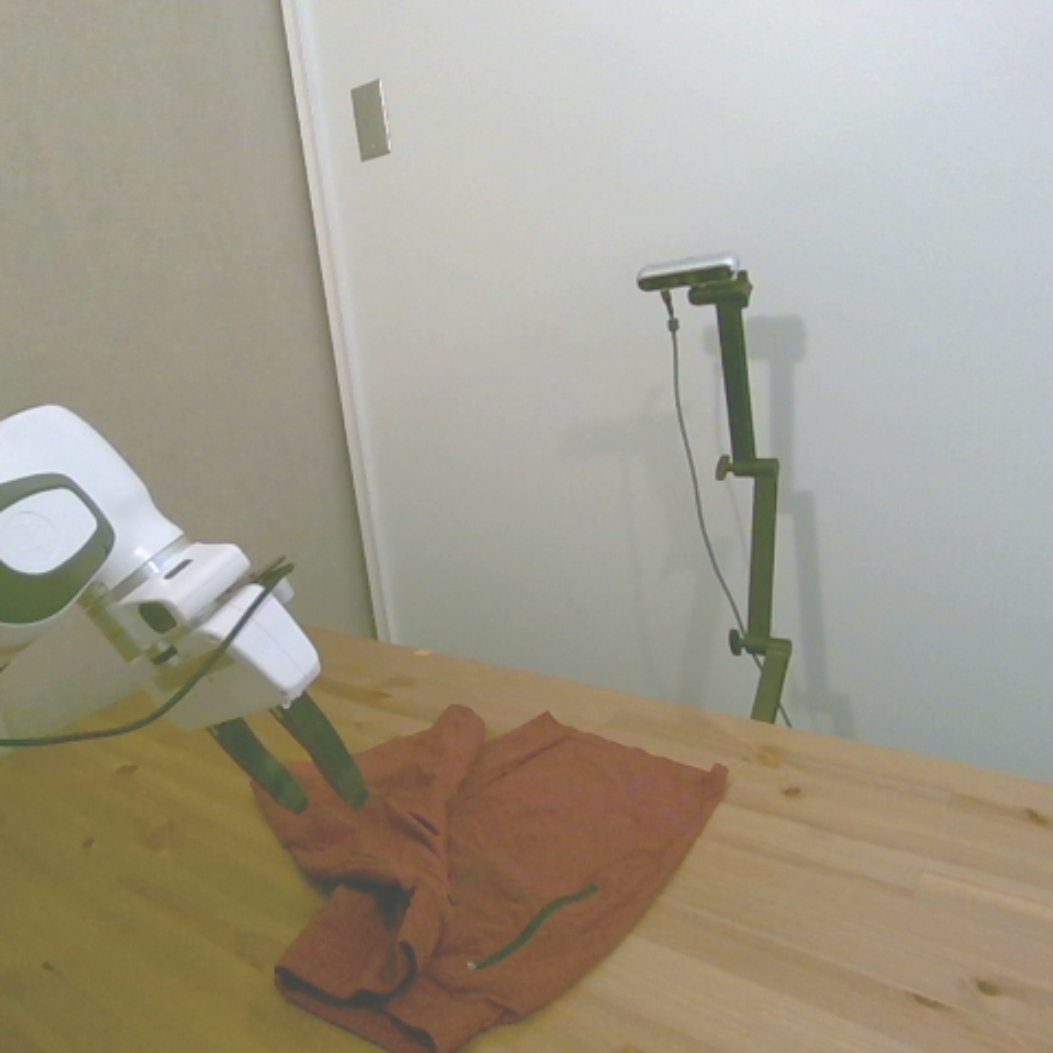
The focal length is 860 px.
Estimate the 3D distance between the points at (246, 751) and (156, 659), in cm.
11.4
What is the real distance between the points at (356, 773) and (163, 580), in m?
0.195
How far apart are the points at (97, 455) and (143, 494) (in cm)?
4.1
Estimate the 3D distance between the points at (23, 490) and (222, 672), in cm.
17.8
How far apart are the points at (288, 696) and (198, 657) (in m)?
0.073
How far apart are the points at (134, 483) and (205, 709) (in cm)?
17.6
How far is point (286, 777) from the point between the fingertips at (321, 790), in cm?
4.3
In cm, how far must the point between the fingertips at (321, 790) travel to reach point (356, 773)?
4.9
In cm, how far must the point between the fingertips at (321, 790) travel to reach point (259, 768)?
5.5
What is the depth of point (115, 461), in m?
0.601
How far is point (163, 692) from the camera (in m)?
0.670
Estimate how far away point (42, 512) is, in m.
0.516
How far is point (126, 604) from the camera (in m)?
0.575
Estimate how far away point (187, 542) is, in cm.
61.6
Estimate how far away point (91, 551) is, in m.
0.527
